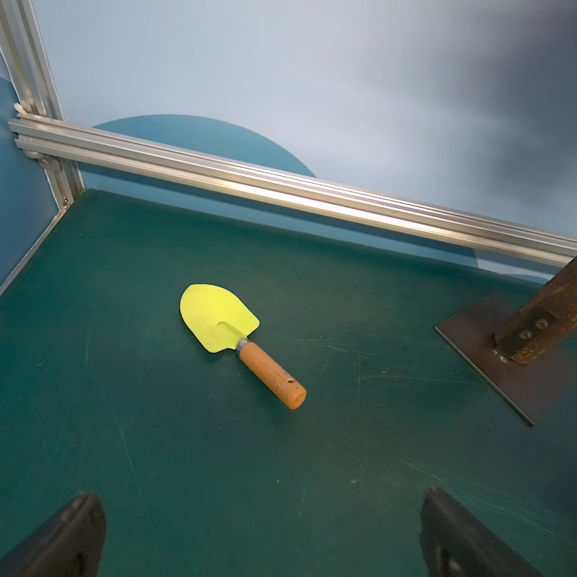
To get my fingers lined up with the wooden handle, which way and how far do I move sideways?
Answer: Right: 1.0 cm
To get my fingers lined up with the small shovel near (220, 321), which way and how far do I move sideways?
Answer: Left: 4.6 cm
Forward gap along the gripper's axis between gripper tips and the wooden handle?
Answer: 19.0 cm
Is the small shovel still farther away than 60 cm along the line the tool tip is pointing? Answer yes or no.
Answer: No
